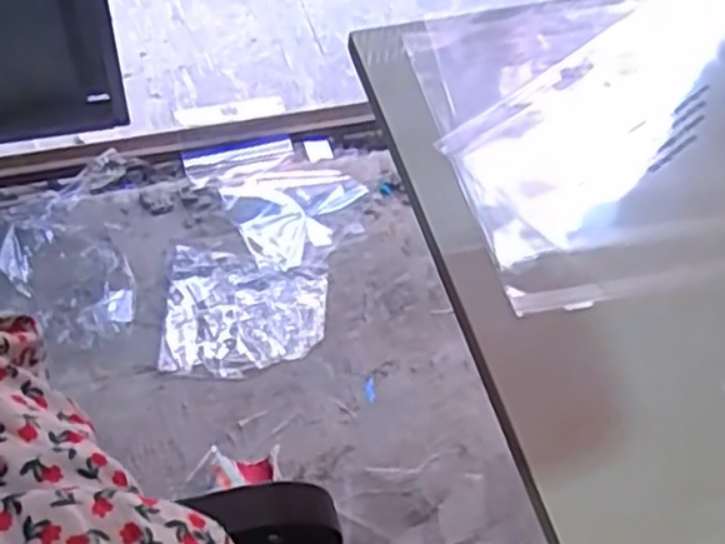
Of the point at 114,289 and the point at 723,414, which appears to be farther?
the point at 114,289

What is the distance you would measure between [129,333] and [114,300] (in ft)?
0.263

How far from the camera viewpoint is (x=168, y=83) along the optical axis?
1.834 m

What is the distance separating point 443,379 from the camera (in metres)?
1.324

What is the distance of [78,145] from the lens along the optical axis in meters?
1.527

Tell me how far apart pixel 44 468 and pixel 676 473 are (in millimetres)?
263

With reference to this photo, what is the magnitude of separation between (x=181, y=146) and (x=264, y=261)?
1.031ft

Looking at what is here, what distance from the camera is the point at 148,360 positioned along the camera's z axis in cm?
127.8

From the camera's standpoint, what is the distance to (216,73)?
1.831m

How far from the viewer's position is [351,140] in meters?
1.676

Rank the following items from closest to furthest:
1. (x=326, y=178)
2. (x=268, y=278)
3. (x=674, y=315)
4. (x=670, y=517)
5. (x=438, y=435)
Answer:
(x=670, y=517)
(x=674, y=315)
(x=438, y=435)
(x=268, y=278)
(x=326, y=178)

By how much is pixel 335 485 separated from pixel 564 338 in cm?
84.2

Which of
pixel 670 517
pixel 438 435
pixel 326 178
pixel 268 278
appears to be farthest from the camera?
pixel 326 178

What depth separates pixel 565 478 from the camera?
0.364 metres

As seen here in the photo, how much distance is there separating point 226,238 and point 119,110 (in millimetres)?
307

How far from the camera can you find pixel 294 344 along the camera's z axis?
1.340 metres

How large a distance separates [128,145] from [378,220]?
481 mm

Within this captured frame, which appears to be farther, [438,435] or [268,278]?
[268,278]

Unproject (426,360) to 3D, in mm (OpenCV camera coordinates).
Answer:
(98, 141, 1342)

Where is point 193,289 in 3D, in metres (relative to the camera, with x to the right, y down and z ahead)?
(-0.283, 0.029, 1.376)

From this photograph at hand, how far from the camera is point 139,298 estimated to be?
1356 millimetres

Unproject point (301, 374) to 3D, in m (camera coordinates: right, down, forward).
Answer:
(-0.098, 0.161, 1.313)
